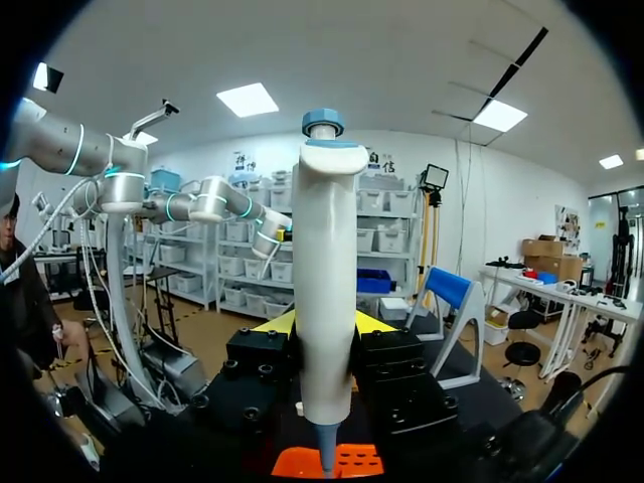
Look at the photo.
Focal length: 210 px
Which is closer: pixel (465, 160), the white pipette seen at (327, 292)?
The white pipette seen at (327, 292)

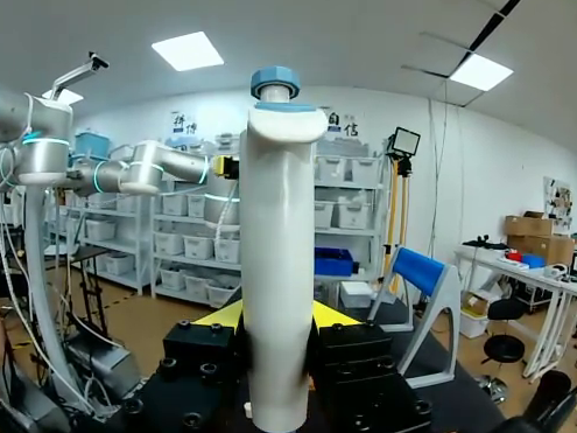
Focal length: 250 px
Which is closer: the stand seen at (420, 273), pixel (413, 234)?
The stand seen at (420, 273)

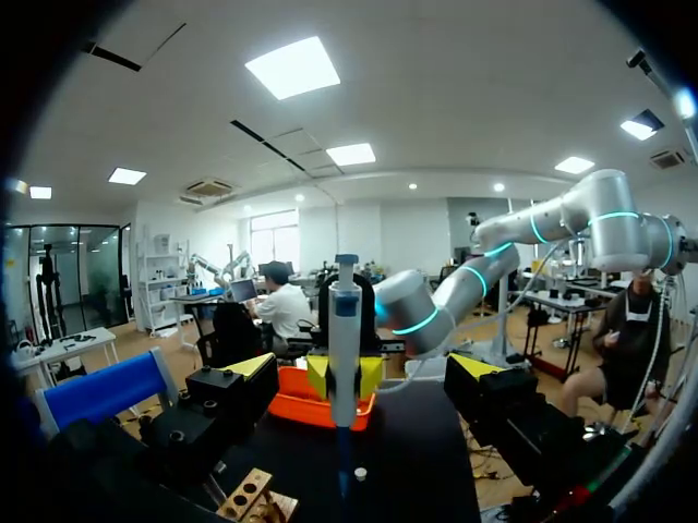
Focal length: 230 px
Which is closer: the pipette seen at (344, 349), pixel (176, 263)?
The pipette seen at (344, 349)

